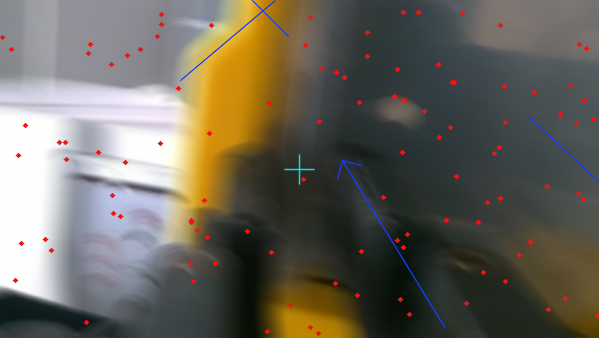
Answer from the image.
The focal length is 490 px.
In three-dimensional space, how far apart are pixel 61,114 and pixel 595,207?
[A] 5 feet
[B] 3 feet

A

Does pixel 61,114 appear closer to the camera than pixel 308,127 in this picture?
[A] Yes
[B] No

B

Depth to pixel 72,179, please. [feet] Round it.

5 feet

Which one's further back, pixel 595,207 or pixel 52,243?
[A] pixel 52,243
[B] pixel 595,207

A

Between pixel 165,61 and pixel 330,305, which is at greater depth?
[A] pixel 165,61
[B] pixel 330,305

A

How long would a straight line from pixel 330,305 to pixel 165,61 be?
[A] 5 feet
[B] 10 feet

B

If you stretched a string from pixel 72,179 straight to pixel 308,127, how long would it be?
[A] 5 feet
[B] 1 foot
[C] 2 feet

A

